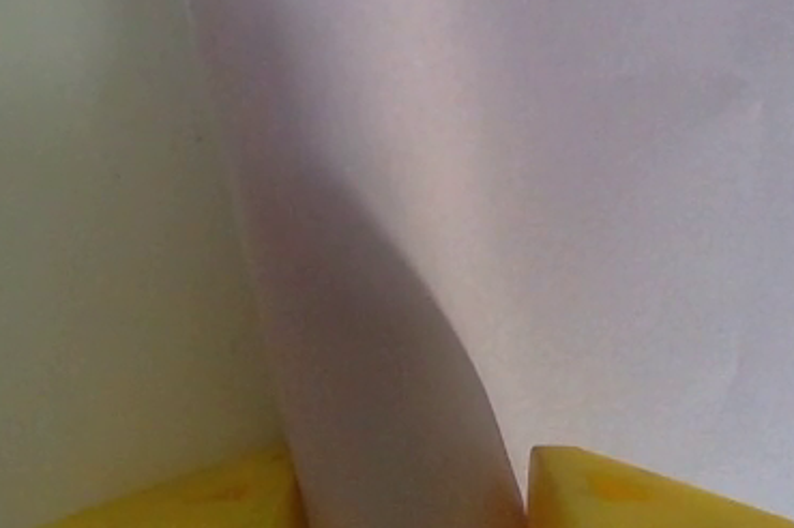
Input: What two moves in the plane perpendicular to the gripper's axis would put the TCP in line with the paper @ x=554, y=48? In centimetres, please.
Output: 1.6 cm to the right; 4.2 cm up
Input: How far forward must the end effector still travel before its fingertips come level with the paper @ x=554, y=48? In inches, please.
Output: 1.0 in
